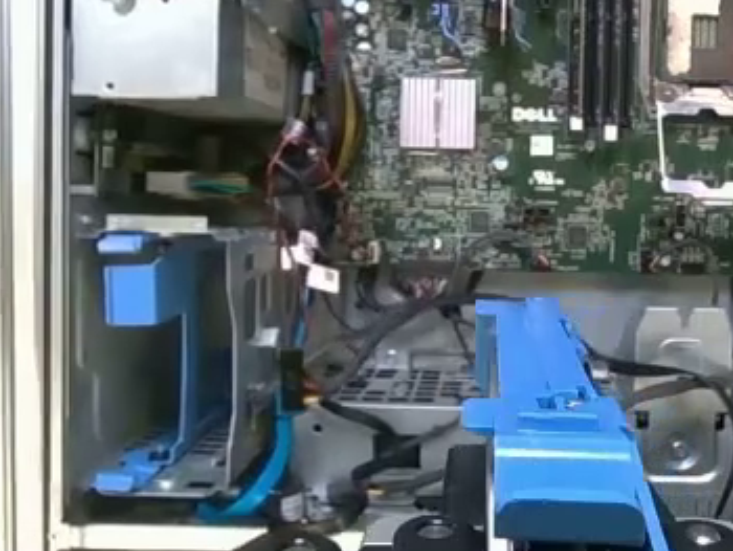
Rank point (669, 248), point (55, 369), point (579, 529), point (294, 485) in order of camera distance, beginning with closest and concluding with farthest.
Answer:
point (579, 529) → point (55, 369) → point (294, 485) → point (669, 248)

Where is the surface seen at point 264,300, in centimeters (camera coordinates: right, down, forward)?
(-5.1, 1.2, 43.9)

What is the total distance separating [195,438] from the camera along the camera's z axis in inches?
17.36

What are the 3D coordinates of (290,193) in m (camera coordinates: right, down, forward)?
(-0.040, -0.045, 0.460)

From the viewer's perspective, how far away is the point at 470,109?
1.589 ft

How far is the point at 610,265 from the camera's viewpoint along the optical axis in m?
0.490

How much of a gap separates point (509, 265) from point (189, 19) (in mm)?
238

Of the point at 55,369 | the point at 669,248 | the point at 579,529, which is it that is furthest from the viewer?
the point at 669,248

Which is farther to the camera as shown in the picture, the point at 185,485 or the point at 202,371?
the point at 202,371

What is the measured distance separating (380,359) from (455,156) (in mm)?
135

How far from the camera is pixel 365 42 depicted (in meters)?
0.494

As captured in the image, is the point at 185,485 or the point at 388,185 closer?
the point at 185,485

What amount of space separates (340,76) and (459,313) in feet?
0.534

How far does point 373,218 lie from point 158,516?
0.690 feet

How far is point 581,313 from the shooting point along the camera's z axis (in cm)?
50.3

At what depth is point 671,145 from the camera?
475mm

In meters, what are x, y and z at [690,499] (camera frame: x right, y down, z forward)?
(0.164, 0.114, 0.411)

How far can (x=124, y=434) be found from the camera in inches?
17.25

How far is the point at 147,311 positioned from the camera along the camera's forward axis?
382mm

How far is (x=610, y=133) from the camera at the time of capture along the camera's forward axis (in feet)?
1.517

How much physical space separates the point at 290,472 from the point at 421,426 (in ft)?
0.229

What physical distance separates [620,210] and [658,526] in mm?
399

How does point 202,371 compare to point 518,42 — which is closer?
point 202,371
